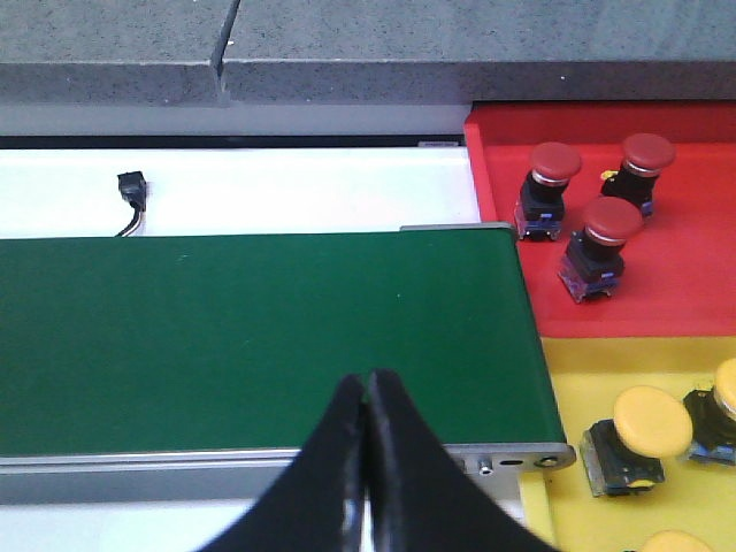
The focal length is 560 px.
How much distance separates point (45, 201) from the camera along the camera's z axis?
50.2 centimetres

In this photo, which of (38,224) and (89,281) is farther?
(38,224)

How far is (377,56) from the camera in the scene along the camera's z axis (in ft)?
1.549

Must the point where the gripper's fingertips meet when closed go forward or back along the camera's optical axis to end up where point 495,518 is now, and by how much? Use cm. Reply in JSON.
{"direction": "back", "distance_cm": 5.0}

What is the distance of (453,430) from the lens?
29.3cm

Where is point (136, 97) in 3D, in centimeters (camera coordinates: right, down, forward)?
(-19.7, -14.3, 49.3)

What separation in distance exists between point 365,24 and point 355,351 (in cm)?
31.9

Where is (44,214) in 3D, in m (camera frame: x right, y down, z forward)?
(-0.276, -0.042, 0.492)

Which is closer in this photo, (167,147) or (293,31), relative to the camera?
(293,31)

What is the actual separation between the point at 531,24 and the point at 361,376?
0.363 meters

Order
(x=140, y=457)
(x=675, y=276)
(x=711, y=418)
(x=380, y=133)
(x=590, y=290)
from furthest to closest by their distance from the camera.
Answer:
(x=380, y=133), (x=675, y=276), (x=590, y=290), (x=711, y=418), (x=140, y=457)

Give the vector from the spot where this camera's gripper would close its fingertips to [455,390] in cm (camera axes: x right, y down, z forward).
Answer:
(4.7, 3.7, 19.2)

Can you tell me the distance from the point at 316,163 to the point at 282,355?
0.256 meters

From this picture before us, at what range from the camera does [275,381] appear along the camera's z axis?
312 mm

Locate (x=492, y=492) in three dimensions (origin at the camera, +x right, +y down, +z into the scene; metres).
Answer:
(0.075, 0.135, 0.335)

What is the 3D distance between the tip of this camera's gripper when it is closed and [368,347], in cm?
21.0

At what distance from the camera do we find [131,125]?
53.6 cm

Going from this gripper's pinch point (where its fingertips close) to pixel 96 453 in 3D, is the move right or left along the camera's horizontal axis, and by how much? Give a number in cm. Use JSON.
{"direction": "left", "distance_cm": 13.9}

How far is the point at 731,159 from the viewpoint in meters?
0.525

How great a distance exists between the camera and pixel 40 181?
1.702 feet

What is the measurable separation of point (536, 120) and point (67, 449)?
44.3cm

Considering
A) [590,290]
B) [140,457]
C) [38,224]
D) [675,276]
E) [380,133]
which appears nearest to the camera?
[140,457]

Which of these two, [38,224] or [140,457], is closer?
[140,457]

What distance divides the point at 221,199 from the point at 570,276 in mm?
299

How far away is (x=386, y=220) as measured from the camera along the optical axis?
48.5 cm

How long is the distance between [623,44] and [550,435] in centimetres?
35.3

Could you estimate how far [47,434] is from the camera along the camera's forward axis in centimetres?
29.4
